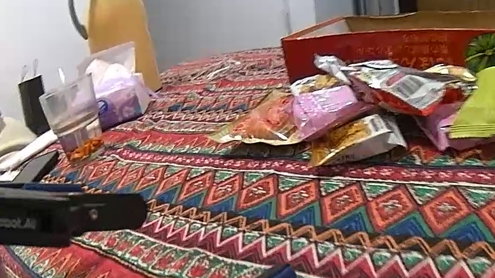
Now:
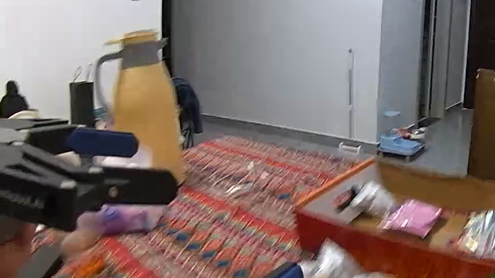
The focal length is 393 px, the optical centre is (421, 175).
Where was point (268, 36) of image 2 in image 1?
[201, 0]
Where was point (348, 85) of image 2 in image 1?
[286, 28]
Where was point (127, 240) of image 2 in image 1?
[120, 127]
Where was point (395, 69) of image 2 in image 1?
[329, 5]
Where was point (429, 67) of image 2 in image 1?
[362, 1]
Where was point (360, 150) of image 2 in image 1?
hidden
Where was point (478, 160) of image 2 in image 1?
hidden
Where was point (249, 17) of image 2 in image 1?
out of view
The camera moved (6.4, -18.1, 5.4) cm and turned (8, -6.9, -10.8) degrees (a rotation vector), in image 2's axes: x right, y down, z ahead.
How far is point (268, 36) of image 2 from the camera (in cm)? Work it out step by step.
In image 1: (201, 0)
Lens distortion: too large to triangulate
Depth by eye ≈ 311.7 cm
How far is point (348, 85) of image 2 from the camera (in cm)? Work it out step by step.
In image 1: (286, 28)
Lens distortion: too large to triangulate
Depth by eye ≈ 298.6 cm
